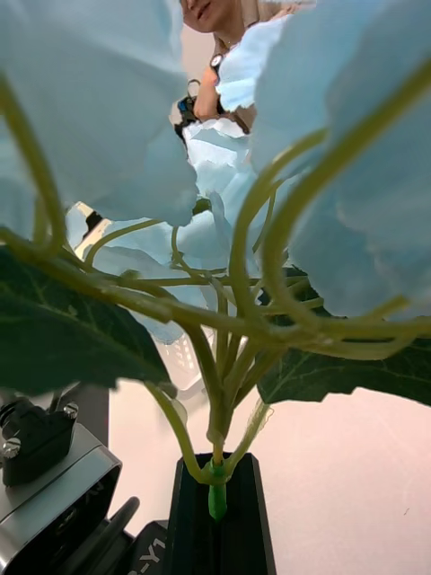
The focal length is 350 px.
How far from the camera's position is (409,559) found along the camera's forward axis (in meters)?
0.30

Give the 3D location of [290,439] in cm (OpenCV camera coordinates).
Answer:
(10.1, 19.2, 44.6)

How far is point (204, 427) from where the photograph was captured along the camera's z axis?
0.56m

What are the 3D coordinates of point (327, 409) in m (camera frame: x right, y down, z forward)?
(0.146, 0.151, 0.440)

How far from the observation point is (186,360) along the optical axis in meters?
0.68

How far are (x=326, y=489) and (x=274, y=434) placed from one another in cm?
10.0

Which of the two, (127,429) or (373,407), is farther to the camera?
(127,429)

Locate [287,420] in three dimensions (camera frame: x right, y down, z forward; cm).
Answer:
(10.2, 17.6, 46.7)

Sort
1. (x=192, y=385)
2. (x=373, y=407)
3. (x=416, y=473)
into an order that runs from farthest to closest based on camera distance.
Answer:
(x=192, y=385)
(x=373, y=407)
(x=416, y=473)

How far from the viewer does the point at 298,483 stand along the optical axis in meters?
0.40

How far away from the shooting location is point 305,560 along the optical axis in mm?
348

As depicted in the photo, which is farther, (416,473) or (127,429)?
(127,429)

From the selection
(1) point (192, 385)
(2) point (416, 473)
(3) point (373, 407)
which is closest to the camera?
(2) point (416, 473)

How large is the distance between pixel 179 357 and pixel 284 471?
313 millimetres

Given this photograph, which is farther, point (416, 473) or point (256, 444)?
point (256, 444)

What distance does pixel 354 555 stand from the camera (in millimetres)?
325

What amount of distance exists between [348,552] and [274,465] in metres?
0.12

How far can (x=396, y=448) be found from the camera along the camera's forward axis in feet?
1.18

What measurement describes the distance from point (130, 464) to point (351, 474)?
394 millimetres

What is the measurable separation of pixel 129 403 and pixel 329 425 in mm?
457

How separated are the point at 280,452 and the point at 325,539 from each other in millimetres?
108

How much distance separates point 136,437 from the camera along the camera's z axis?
65.6cm

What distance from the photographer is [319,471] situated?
0.40 metres
